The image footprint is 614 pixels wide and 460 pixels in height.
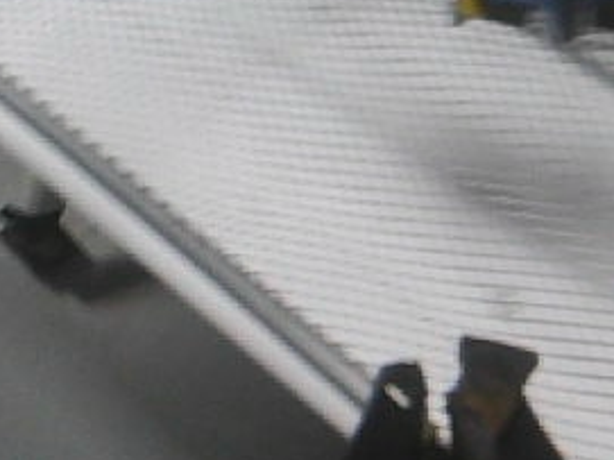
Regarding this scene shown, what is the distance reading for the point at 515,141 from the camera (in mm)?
313

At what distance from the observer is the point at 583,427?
0.906 ft

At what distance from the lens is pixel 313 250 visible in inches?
12.30

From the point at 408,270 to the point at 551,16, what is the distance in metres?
0.11

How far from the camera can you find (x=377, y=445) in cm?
9.5

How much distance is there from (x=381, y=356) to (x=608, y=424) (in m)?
0.06

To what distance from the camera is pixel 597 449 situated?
0.897ft

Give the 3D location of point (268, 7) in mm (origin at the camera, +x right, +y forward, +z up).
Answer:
(-12, 351, 70)

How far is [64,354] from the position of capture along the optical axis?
3.409 feet

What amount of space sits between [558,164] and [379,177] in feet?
0.17

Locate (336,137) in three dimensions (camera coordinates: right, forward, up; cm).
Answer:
(0.9, 32.6, 2.7)

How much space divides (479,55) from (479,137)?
0.093 feet

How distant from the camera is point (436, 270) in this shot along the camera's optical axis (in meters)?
0.30

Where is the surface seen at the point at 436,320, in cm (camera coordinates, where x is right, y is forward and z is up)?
(3.4, 29.6, -2.4)

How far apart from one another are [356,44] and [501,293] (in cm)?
9.4

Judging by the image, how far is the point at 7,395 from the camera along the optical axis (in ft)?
3.40

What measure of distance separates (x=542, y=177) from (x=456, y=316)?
0.05 meters

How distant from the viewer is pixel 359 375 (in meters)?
0.29
